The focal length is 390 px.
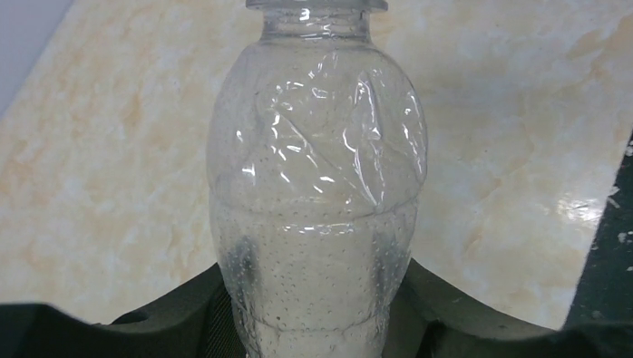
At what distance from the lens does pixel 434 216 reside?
0.281 m

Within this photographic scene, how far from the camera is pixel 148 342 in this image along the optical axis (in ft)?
0.146

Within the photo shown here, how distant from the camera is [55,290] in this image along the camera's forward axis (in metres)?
0.397

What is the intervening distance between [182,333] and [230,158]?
1.37 inches

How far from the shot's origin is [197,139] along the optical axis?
39.5 centimetres

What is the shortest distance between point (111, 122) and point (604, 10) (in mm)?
485

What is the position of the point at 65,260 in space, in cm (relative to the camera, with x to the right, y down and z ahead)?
(-26.5, 8.6, 40.7)

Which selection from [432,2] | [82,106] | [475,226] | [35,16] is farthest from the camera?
[35,16]

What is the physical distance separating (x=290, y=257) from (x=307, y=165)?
19mm

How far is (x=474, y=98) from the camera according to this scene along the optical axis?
0.301 meters

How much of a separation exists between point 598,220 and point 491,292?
7.9 cm

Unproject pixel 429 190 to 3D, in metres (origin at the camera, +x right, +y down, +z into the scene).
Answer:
(0.083, 0.009, 0.289)

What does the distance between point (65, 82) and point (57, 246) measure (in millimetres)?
235

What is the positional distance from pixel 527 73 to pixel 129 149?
1.280 feet

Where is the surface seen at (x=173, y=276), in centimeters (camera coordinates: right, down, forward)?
(-12.8, 8.8, 34.7)

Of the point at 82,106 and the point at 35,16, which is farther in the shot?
the point at 35,16

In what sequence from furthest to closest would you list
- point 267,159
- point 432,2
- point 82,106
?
point 82,106, point 432,2, point 267,159

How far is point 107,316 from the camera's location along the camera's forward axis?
36.0cm

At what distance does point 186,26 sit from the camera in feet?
1.530

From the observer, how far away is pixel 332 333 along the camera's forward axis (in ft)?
0.277

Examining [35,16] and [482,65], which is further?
[35,16]

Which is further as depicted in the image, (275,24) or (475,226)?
(475,226)

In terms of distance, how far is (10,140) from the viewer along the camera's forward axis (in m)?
0.527
